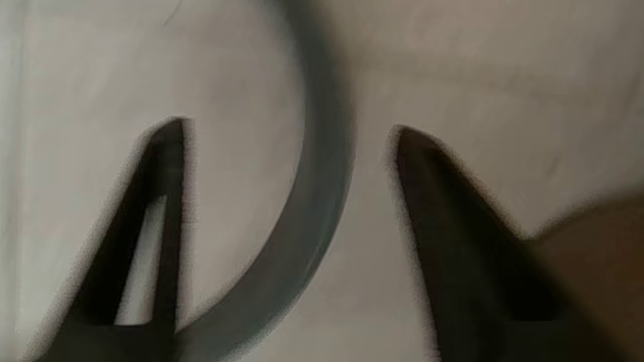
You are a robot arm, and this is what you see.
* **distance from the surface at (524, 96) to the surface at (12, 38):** 17 cm.
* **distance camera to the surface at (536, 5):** 20 cm.
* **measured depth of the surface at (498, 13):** 19 cm.
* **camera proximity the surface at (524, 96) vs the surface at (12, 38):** The surface at (12, 38).
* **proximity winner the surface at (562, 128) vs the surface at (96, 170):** The surface at (96, 170).
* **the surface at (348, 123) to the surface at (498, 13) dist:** 6 cm.
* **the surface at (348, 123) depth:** 21 cm.
